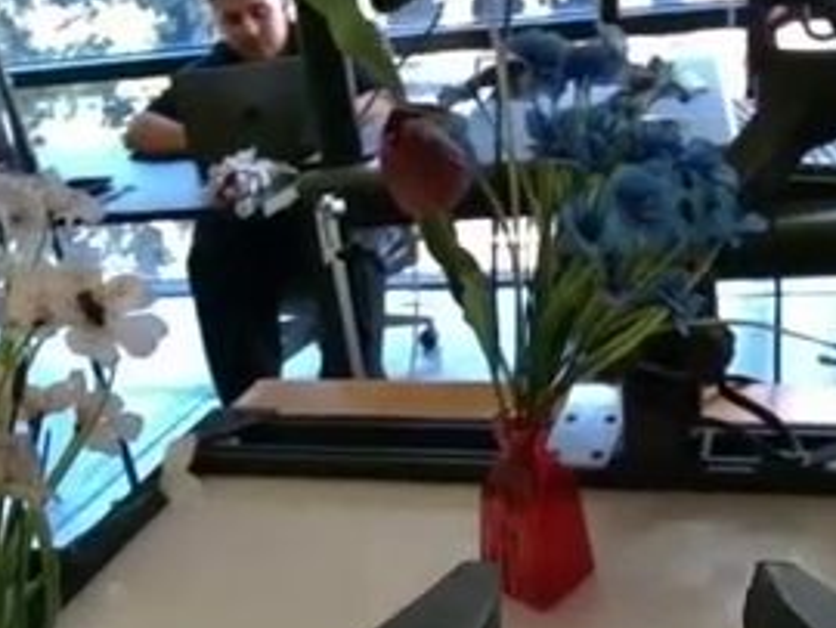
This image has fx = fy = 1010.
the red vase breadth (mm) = 59
